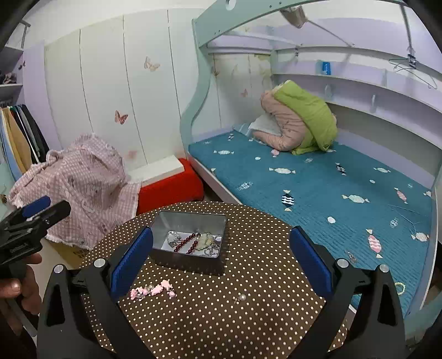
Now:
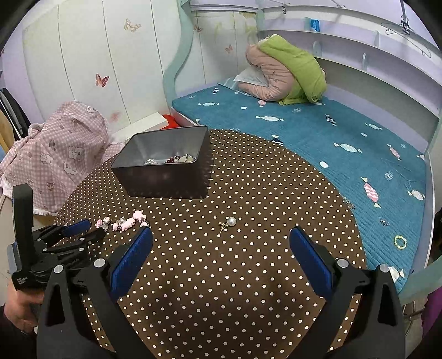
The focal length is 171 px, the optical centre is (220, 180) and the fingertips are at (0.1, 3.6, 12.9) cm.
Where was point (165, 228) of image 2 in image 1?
[189, 297]
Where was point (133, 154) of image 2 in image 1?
[158, 228]
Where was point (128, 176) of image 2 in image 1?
[154, 248]
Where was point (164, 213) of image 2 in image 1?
[188, 285]
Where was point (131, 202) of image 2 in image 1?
[157, 270]
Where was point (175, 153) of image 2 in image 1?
[196, 229]
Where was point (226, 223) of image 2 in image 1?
[238, 298]
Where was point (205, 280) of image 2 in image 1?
[218, 329]
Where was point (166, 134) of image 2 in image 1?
[189, 215]
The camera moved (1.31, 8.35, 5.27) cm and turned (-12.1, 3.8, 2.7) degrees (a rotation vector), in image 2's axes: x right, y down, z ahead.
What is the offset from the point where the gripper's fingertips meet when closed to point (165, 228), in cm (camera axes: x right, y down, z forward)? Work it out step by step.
Same point in image 1: (189, 297)
Lens distortion: too large to triangulate
Depth by eye ≈ 21.8 cm
Right of the camera ≈ -7.6 cm
Down from the camera ≈ 6.6 cm
From the fingertips = (right, down, depth) − fingertips = (-7.6, 6.6, 21.8) − (0.1, 3.6, 12.9) = (-7.7, 3.0, 8.9) cm
Between the fingers? no
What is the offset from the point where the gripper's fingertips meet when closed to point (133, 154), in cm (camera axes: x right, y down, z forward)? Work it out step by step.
Same point in image 1: (158, 228)
Lens distortion: too large to triangulate
Depth by eye ≈ 27.7 cm
Right of the camera ≈ -15.8 cm
Down from the camera ≈ -4.6 cm
From the fingertips = (right, down, depth) − fingertips = (-15.8, -4.6, 27.7) − (0.1, 3.6, 12.9) = (-15.9, -8.2, 14.8) cm
Between the fingers? no
